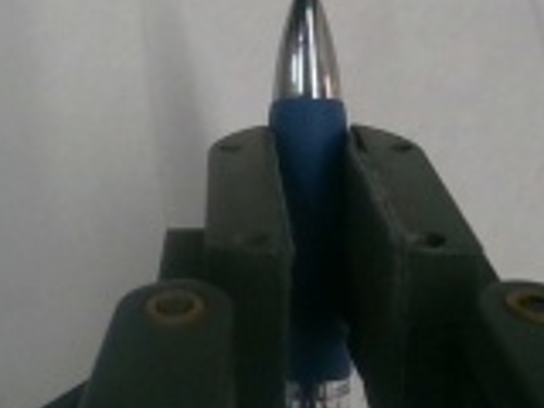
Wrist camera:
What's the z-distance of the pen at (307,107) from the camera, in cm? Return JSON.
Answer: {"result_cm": 9.5}
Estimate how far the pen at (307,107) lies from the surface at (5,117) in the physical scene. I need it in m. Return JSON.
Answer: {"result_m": 0.082}
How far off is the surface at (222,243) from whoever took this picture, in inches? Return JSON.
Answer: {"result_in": 3.0}
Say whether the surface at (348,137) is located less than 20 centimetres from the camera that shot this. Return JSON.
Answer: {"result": true}
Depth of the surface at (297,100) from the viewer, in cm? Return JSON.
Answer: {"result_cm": 9.6}
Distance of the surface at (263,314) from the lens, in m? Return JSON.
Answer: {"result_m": 0.077}
